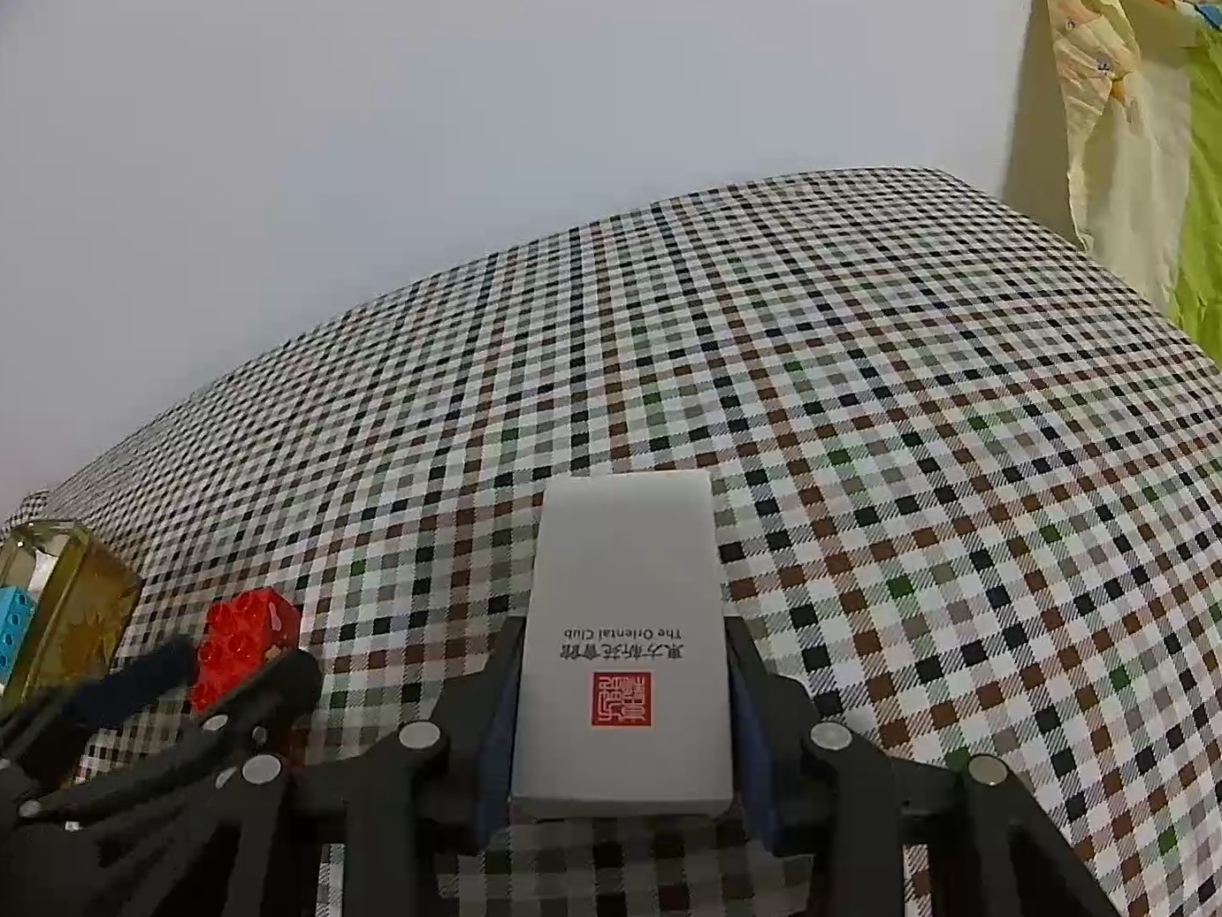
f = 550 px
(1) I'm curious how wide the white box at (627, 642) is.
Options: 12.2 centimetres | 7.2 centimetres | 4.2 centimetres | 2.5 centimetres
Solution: 4.2 centimetres
